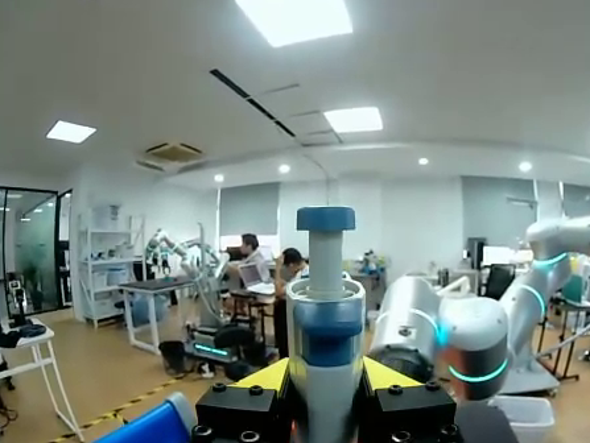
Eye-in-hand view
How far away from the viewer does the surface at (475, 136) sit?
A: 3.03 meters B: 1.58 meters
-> A
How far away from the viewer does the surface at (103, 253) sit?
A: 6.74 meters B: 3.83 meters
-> B
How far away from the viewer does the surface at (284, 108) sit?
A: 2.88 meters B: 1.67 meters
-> A
